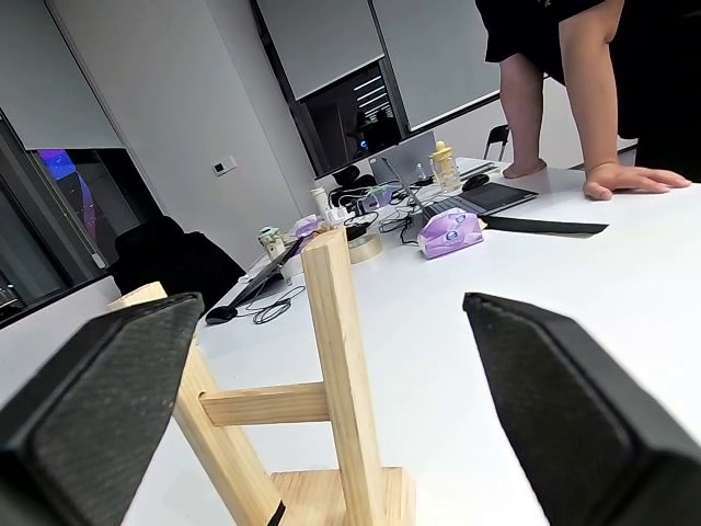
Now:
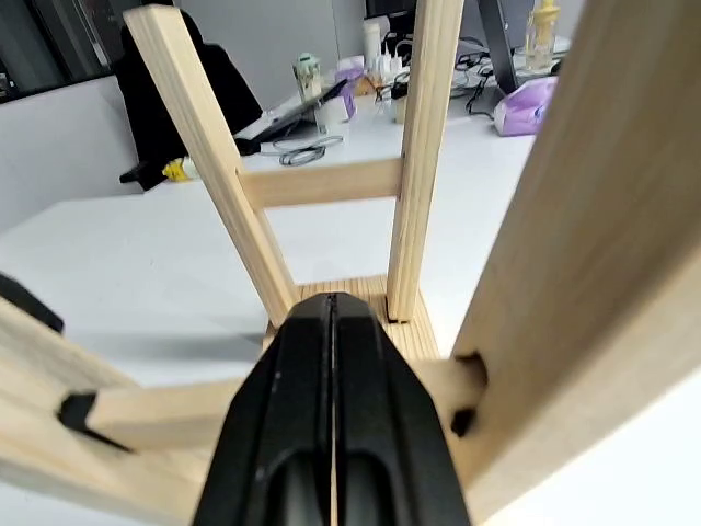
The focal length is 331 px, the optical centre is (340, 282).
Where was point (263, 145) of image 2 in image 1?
[239, 309]
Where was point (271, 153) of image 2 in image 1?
[246, 315]
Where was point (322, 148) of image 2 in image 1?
[288, 300]
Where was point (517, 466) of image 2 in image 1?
out of view
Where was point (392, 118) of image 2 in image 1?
hidden
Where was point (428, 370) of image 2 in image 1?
out of view
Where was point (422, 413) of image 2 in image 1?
on the gripper
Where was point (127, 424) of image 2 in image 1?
out of view
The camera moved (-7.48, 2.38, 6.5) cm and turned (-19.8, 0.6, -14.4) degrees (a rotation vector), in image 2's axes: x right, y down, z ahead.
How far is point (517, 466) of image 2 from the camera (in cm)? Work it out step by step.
Same point in image 1: out of view, so can't triangulate
Depth ≈ 8.8 cm
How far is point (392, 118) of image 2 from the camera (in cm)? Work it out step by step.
Same point in image 1: hidden, so can't triangulate
Depth ≈ 86.1 cm
